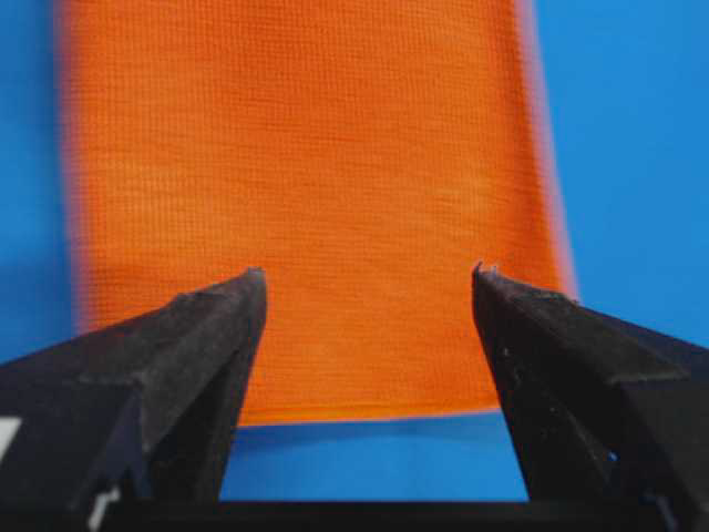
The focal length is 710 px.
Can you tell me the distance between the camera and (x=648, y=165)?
0.826ft

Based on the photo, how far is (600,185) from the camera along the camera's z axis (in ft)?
0.81

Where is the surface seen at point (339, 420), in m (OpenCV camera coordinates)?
(-0.001, 0.047, 0.210)

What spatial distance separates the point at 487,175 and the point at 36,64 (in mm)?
144

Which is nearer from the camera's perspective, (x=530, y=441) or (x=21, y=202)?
(x=530, y=441)

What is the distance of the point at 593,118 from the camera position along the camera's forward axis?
24.9 centimetres

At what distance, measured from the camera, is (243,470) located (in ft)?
0.68

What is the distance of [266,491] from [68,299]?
80mm

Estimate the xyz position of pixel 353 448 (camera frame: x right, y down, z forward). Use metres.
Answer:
(0.004, 0.057, 0.215)

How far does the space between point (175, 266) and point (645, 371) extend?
145 millimetres

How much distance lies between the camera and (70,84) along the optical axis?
0.678ft

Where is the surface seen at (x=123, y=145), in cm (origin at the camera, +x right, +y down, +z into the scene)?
(-6.3, -3.4, 20.5)

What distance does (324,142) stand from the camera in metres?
0.22

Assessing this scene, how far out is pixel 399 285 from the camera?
220 mm

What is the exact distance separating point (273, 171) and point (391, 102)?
4.6 cm

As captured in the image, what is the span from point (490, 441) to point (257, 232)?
9.9 cm

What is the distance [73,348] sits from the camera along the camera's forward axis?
0.10 m

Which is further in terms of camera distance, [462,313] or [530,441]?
[462,313]

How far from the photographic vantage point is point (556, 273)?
233 millimetres

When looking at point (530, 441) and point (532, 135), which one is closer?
point (530, 441)
